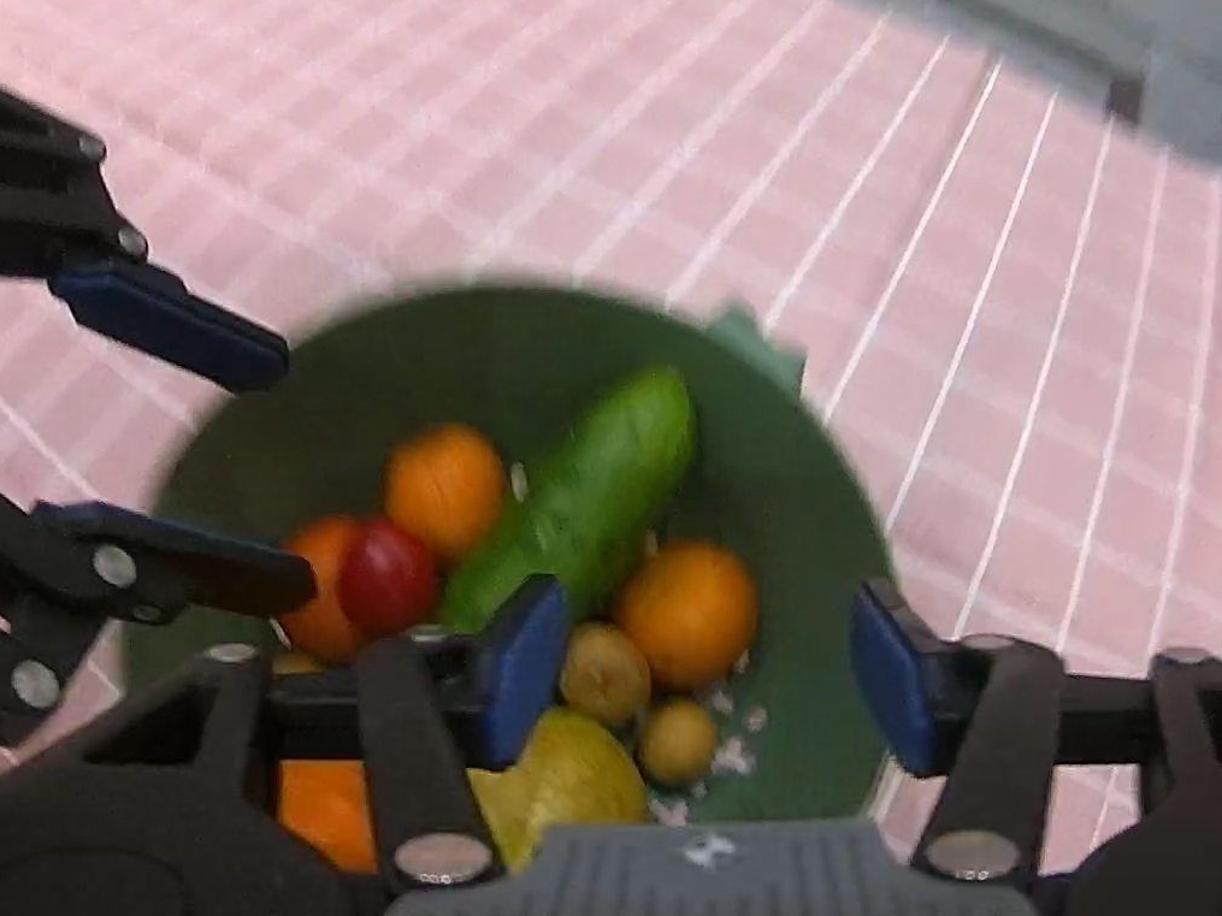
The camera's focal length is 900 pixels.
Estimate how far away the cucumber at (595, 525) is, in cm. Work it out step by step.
Actual size ≈ 3.8 cm
Edges: (528, 476), (637, 557)
Size in pixels = √((637 - 528)² + (557 - 476)²) = 136 px
Depth = focal length · actual size / size in pixels = 900 · 3.8 / 136 = 25.1 cm
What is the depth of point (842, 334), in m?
0.37
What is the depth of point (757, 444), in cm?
25.5
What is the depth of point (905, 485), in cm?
32.9
